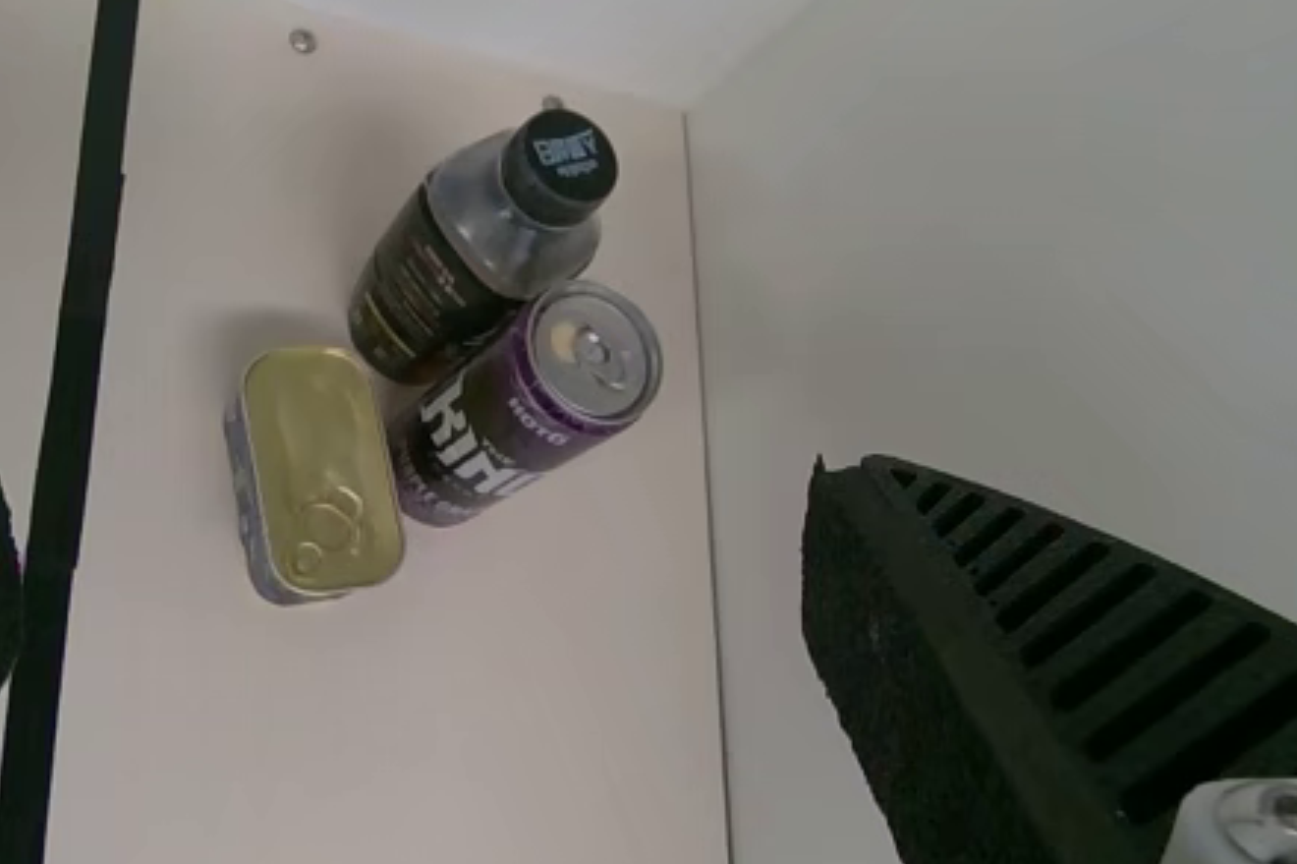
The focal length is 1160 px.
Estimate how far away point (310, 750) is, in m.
0.473
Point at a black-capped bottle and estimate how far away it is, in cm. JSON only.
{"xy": [496, 228], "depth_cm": 42.8}
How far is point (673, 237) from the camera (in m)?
0.641
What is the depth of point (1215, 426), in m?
0.353
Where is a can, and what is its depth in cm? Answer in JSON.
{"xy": [573, 370], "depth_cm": 40.3}
